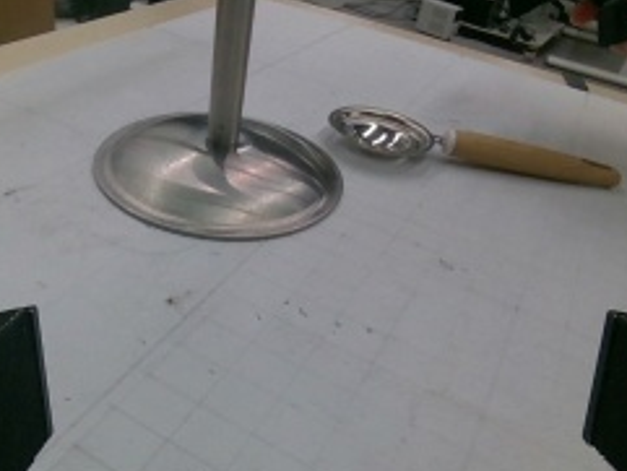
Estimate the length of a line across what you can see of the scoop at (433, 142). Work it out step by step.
Actual size ≈ 20.7 cm
Opposite edges: (330, 122), (621, 180)
Size in pixels = √((621 - 330)² + (180 - 122)²) = 297 px
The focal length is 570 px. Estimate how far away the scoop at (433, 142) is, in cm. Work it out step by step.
Depth = focal length · actual size / size in pixels = 570 · 20.7 / 297 = 39.7 cm
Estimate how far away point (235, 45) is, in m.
0.29
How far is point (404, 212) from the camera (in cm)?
33.6
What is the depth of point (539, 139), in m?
0.45
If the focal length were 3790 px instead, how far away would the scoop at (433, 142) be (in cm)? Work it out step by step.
Depth = focal length · actual size / size in pixels = 3790 · 20.7 / 297 = 264.2 cm
